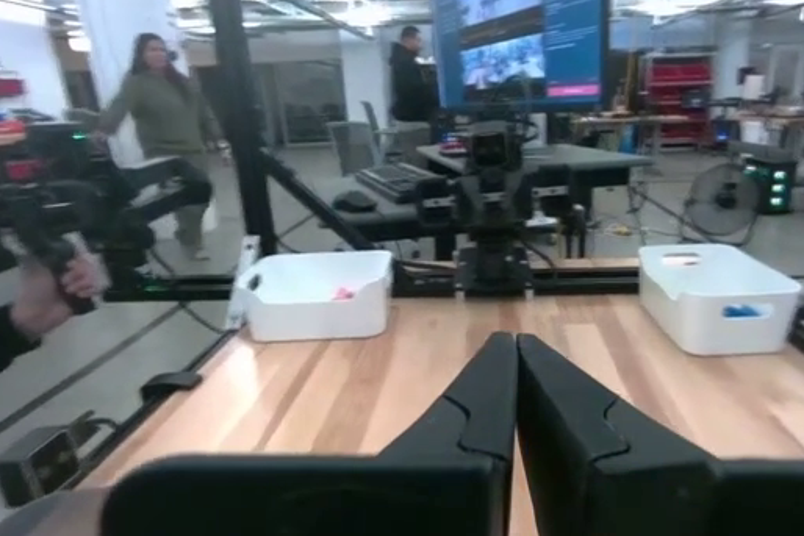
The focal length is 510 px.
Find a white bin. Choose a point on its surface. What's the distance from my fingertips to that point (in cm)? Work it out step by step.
Where the fingertips would meet: pixel (516, 353), depth ≈ 10.9 cm
White bin: pixel (294, 282), depth ≈ 75.0 cm
Ahead = object depth - fingertip depth = 75.0 - 10.9 = 64.1 cm
Right of the fingertips ≈ -26.3 cm
Down from the fingertips ≈ 0.5 cm
Distance = sqrt(ahead^2 + right^2 + down^2) = sqrt(64.1^2 + (-26.3)^2 + 0.5^2) = 69.3 cm
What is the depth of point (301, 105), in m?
4.518
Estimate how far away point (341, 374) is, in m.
0.589
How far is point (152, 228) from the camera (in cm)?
82.1
